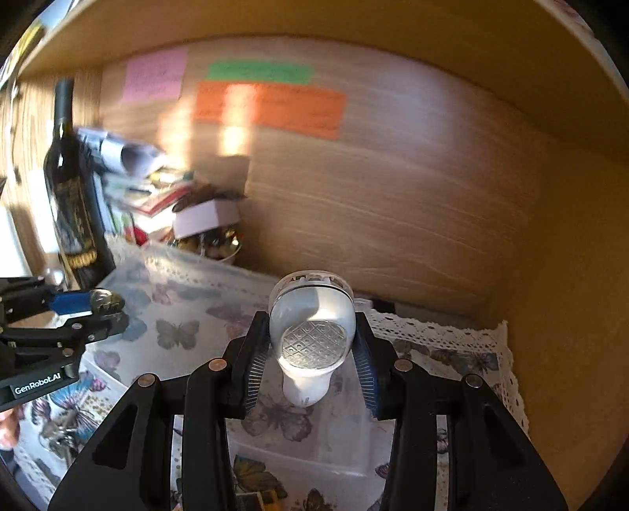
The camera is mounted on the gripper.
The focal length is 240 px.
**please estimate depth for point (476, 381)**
0.058 meters

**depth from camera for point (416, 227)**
0.301 meters

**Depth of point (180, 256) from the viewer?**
0.249 meters

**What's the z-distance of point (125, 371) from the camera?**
0.174 meters

